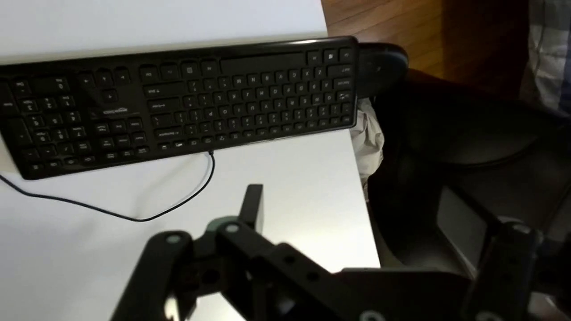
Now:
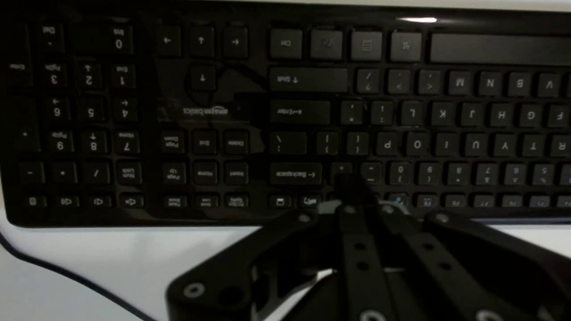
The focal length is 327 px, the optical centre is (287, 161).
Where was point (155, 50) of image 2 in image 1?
[81, 86]
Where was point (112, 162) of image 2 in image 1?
[73, 142]
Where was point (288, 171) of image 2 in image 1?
[165, 132]
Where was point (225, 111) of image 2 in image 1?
[126, 109]
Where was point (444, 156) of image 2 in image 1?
[239, 114]
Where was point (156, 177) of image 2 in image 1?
[98, 145]
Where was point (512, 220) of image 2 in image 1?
[277, 138]
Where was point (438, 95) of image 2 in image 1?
[230, 87]
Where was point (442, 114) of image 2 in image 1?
[233, 96]
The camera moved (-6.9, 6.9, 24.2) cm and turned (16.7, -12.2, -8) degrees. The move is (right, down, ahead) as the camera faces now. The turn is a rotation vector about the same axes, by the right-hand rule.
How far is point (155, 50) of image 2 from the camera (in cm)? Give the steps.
In image 1: (81, 86)
Lens distortion: small
With the camera's turn undone = (81, 86) rotated by (-16.7, 12.2, 8) degrees = (177, 165)
Parallax in y = 165 − 50 = 115 px
Pixels from centre = 165 − 161 = 4 px
Depth = (focal length × move down − pixels from centre × move ahead) ÷ parallax = (327 × 6.9 − 4 × 24.2) ÷ 115 = (2256.3 − 96.8) ÷ 115 = 2159.5 ÷ 115 = 18.8 cm
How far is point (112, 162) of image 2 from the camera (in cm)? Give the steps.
In image 1: (73, 142)
Lens distortion: small
With the camera's turn undone = (73, 142) rotated by (-16.7, 12.2, 8) degrees = (157, 213)
Parallax in y = 213 − 162 = 51 px
Pixels from centre = 213 − 161 = 52 px
Depth = (focal length × move down − pixels from centre × move ahead) ÷ parallax = (327 × 6.9 − 52 × 24.2) ÷ 51 = (2256.3 − 1258.4) ÷ 51 = 997.9 ÷ 51 = 19.6 cm
